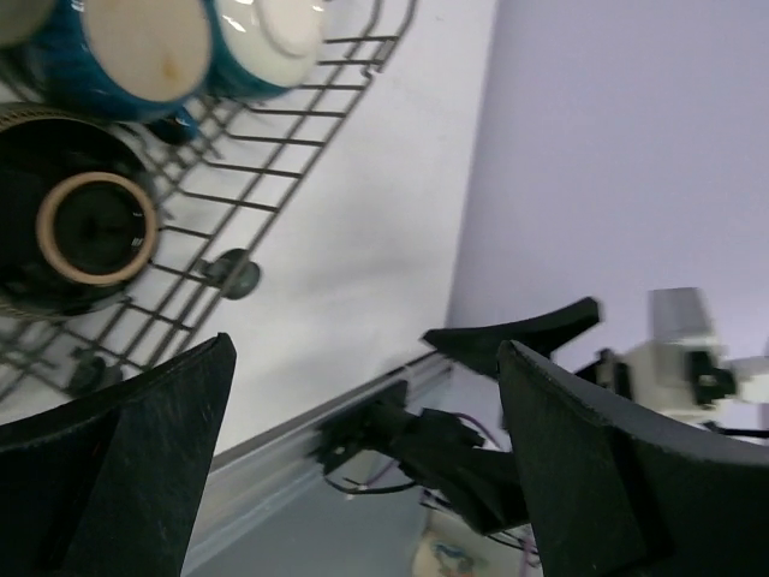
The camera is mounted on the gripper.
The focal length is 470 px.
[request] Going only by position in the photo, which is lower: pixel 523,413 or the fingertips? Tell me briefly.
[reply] Pixel 523,413 is lower in the photo.
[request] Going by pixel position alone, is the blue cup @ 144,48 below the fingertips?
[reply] No.
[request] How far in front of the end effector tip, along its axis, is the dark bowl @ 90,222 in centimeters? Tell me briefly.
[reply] Roughly 7.8 cm ahead of the tips.
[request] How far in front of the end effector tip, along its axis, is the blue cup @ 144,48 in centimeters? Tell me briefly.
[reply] Roughly 14.1 cm ahead of the tips.
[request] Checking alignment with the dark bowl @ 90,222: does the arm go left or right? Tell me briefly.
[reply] Going by the photo, left.
